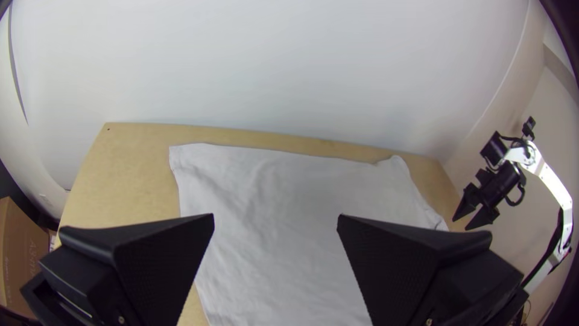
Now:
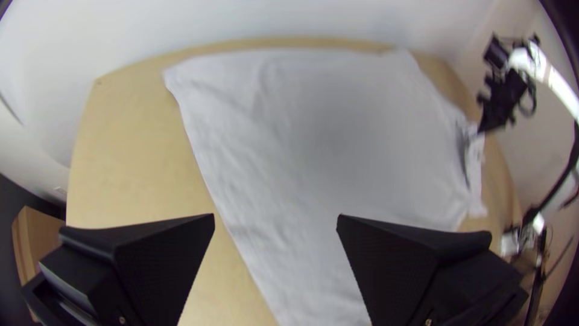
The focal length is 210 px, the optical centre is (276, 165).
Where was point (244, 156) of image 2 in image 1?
[230, 256]
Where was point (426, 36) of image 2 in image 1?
[423, 140]
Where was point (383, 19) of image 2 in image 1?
[385, 126]
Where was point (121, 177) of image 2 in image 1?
hidden
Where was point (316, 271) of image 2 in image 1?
out of view
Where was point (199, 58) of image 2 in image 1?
[206, 142]
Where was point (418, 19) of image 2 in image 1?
[418, 124]
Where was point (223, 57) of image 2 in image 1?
[228, 148]
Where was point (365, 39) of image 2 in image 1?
[363, 144]
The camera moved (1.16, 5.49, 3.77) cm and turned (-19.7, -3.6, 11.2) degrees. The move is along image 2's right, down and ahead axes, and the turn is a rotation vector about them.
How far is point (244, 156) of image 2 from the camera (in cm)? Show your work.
In image 1: (230, 256)
Lens distortion: too large to triangulate
Depth ≈ 28.8 cm
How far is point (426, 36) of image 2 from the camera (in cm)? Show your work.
In image 1: (423, 140)
Lens distortion: too large to triangulate
Depth ≈ 50.6 cm
